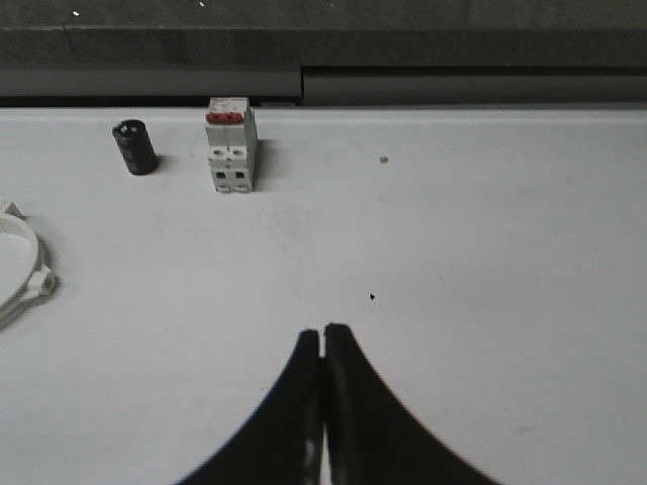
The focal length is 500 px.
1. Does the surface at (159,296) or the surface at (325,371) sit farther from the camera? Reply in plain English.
The surface at (159,296) is deeper.
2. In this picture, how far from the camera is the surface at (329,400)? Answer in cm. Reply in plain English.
Looks like 9 cm.
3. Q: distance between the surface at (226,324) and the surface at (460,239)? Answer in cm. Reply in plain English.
Looks like 21 cm.
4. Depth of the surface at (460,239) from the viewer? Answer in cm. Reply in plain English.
That's 43 cm.
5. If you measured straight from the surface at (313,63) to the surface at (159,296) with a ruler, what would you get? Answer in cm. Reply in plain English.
Just about 28 cm.
